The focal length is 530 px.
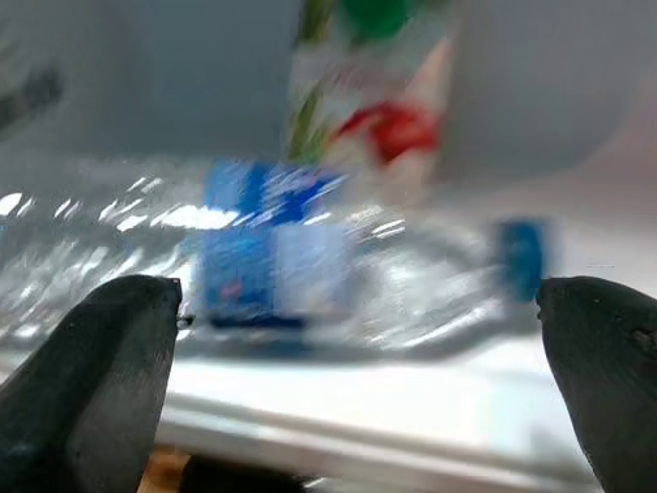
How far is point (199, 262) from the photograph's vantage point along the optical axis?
168 mm

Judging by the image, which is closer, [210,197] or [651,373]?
[651,373]

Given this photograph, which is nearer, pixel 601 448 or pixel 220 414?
pixel 601 448

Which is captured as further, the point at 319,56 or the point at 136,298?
the point at 319,56

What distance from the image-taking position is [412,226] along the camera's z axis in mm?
198

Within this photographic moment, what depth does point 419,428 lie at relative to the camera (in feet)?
0.525

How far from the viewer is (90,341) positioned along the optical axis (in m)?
0.070

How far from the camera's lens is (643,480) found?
0.232 ft

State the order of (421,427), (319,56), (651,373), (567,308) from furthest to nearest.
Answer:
(319,56) → (421,427) → (567,308) → (651,373)

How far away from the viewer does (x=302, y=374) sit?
17.4 cm

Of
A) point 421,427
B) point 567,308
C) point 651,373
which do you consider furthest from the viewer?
point 421,427

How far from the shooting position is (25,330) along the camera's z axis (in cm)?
17.9

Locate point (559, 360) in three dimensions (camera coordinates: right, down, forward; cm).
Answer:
(4.1, 2.0, 9.4)

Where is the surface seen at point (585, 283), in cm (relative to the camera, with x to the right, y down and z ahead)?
(4.3, 0.6, 8.9)

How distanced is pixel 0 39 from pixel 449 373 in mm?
213

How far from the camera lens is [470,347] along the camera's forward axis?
17.8 centimetres

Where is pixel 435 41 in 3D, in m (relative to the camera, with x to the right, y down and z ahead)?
(0.041, -0.079, 0.202)

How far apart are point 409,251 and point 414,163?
1.68 inches

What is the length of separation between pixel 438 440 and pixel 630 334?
3.78 inches

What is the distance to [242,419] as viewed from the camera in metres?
0.165

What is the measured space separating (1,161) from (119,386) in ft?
0.580
